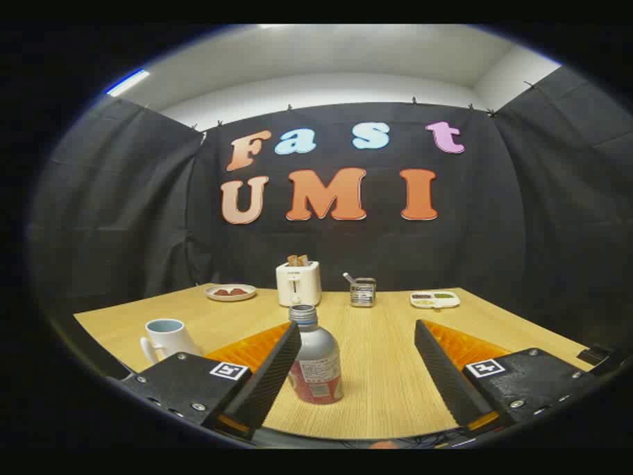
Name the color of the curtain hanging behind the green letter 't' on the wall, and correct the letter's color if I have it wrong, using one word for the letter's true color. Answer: Pink
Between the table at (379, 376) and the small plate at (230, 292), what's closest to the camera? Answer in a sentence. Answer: The closer one is the table.
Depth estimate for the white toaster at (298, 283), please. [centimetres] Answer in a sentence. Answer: The depth is 74.0 centimeters.
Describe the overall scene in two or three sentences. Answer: A light wooden table stands in front of black curtains decorated with colorful letters reading "Fast UMI". On the table are a mug, a metallic bottle, a white toaster with bread in it, a small container and two dishes holding items. Two gripper fingers with orange and black parts reach in from the lower edges of the view.
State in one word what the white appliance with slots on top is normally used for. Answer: Toasting
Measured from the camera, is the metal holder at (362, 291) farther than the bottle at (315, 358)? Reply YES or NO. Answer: YES
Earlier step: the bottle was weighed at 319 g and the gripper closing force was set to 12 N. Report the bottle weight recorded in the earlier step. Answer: The bottle weighed 319 g.
